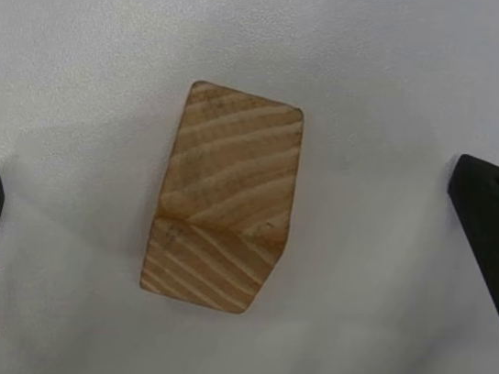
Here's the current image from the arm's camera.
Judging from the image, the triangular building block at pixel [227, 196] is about two inches long.
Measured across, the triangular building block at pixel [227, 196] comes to one inch.
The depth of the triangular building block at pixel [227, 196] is four inches.
